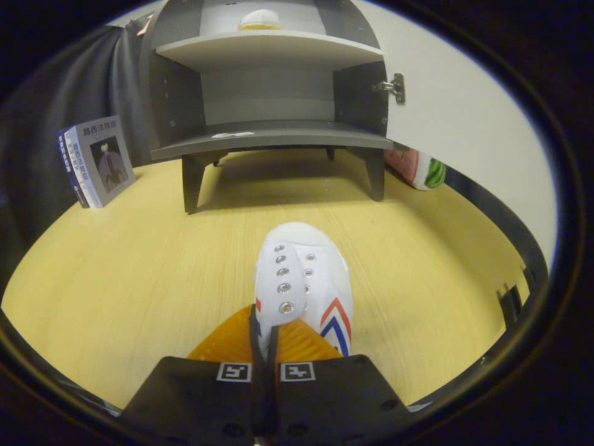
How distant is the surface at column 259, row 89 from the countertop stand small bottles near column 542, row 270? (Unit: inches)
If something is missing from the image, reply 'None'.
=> None
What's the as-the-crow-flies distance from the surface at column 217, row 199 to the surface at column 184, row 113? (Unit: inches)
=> roughly 7.9in
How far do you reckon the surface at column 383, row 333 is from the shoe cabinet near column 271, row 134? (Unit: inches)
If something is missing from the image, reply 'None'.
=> approx 11.5in
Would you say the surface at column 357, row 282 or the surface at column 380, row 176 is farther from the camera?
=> The farther one is the surface at column 380, row 176.
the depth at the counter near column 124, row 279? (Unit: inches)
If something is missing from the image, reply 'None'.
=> Somewhere near 7.0in.
